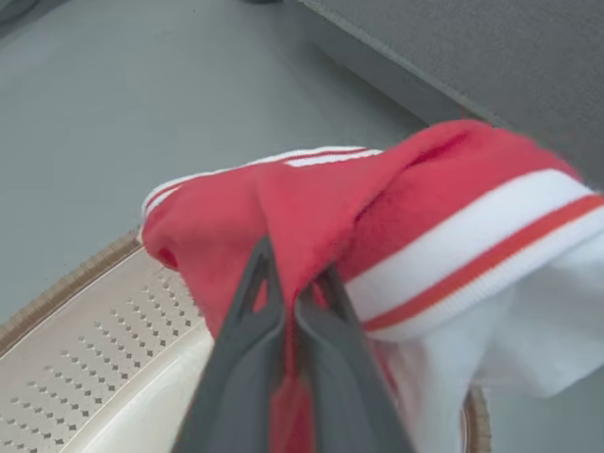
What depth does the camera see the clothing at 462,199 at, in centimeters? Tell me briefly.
The camera depth at the clothing at 462,199 is 10.1 cm.
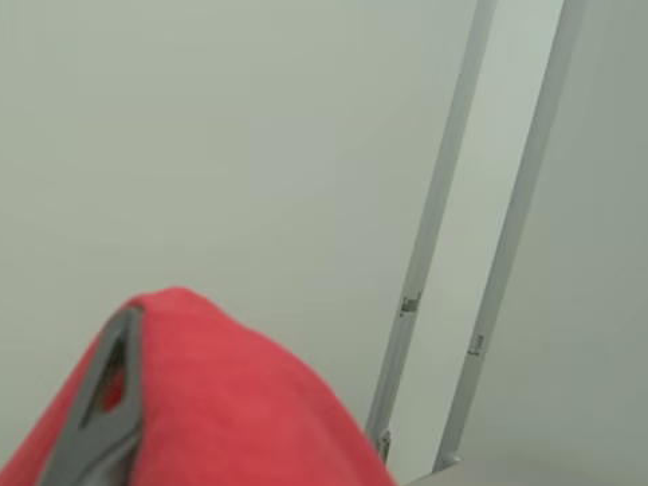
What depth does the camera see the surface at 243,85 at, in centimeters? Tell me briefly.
The camera depth at the surface at 243,85 is 79.0 cm.
